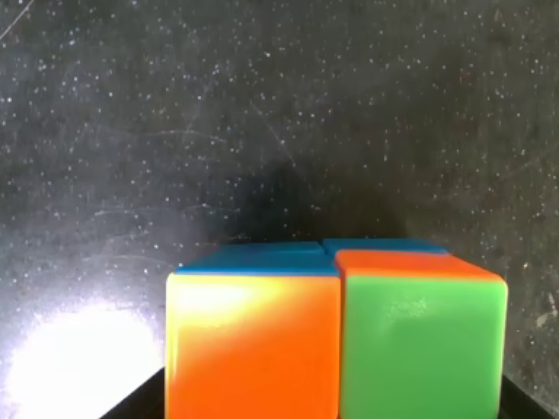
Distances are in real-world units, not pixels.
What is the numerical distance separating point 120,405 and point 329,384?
0.032 meters

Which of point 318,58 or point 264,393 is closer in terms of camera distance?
point 264,393

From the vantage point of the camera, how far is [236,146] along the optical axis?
114 mm

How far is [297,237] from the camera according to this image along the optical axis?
11.5 centimetres

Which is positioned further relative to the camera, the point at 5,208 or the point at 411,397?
the point at 5,208

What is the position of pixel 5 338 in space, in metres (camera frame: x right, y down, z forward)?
(-0.064, 0.030, 0.118)

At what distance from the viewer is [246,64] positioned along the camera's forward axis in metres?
0.113

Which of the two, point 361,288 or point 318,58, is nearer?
point 361,288

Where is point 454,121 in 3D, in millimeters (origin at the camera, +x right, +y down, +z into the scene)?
(43, -22, 113)

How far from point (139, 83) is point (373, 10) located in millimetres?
57

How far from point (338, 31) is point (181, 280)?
73 millimetres

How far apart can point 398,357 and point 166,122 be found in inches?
2.97

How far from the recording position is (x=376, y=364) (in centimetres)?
7.0

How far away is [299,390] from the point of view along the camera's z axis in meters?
0.070

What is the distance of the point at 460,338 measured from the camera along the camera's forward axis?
0.226 feet

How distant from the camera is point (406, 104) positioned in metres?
0.113

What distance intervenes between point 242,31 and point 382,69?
0.034m

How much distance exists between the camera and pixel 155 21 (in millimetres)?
113

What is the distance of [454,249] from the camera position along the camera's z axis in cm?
11.4

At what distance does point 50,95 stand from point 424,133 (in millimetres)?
87

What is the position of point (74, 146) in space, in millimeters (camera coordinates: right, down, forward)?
(-46, -14, 115)
